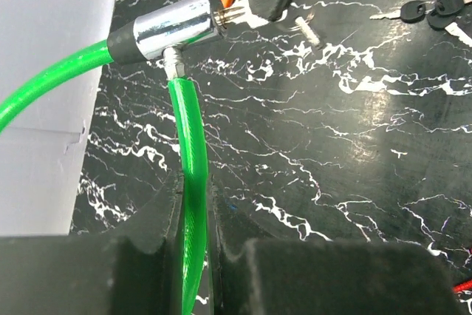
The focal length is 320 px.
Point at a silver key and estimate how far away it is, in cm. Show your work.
Pixel: (453, 28)
Endpoints: (449, 24), (470, 46)
Apparent size = √((470 − 449)² + (46 − 24)²) = 30 px
True size ≈ 3.1 cm
Distance from the camera = focal length × true size / apparent size = 320 × 3.1 / 30 = 33.1 cm
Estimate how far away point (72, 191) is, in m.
0.718
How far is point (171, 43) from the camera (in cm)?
13.9
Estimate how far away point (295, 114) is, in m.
0.426
